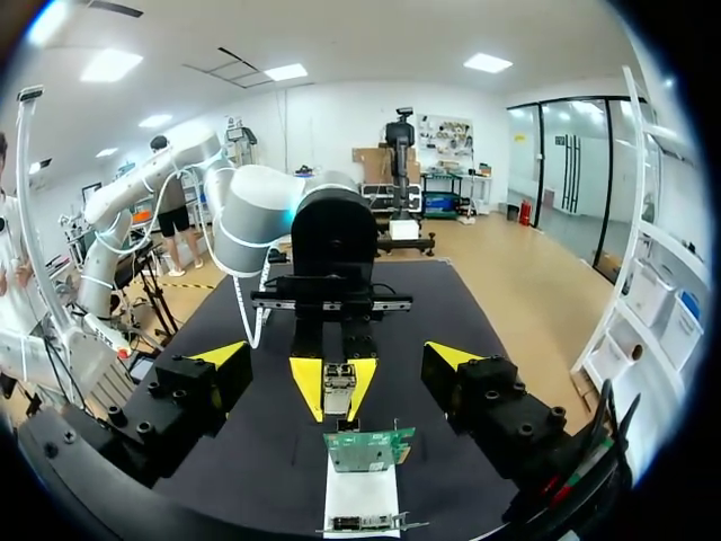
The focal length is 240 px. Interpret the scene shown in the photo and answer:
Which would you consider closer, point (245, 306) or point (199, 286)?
point (245, 306)

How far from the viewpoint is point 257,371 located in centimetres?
35.6

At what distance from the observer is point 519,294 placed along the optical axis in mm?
1611

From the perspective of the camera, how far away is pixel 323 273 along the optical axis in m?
0.195

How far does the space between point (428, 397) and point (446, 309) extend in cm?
22.7

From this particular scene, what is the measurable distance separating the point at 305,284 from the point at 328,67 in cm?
380.7

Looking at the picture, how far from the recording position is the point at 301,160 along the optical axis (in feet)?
11.960

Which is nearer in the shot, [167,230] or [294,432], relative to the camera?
[294,432]

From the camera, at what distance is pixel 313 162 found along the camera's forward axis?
366.0 cm

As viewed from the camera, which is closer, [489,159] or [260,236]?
[260,236]

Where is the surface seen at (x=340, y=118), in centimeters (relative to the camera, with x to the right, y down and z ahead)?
(-8.2, -231.9, 333.0)

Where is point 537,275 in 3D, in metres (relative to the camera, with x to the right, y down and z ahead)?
(1.939, 0.127, 1.826)

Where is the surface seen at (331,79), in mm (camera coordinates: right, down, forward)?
(-230, -3007, 3042)

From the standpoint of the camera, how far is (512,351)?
112.7 cm

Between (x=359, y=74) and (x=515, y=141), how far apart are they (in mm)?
3000

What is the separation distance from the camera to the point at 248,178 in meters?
0.294

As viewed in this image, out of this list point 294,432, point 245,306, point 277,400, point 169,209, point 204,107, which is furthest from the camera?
point 204,107

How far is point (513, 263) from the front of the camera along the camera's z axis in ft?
6.891

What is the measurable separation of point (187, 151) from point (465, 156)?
4.240 metres

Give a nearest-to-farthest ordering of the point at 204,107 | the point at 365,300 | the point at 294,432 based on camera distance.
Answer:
the point at 365,300
the point at 294,432
the point at 204,107

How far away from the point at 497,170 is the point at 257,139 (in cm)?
435.5

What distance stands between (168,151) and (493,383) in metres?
0.681

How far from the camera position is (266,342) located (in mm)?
424
